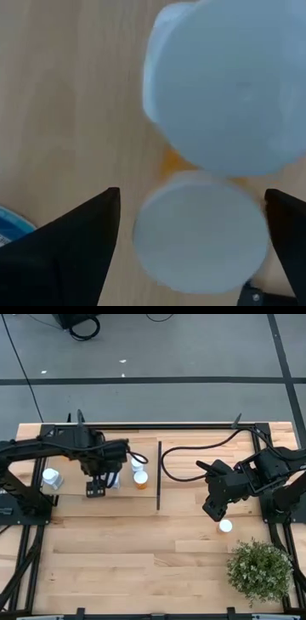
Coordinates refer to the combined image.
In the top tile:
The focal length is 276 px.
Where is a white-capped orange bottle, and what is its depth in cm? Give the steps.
Pixel: (198, 240)
Edges: (139, 212), (263, 259)
Apparent span = √((263 − 139)² + (259 − 212)²) = 133 px
Real span ≈ 4.3 cm
Distance from the camera = focal length × real span ÷ apparent span = 276 × 4.3 ÷ 133 = 8.9 cm
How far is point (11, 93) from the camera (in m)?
0.146
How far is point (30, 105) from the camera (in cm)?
14.7
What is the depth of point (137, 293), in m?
0.190
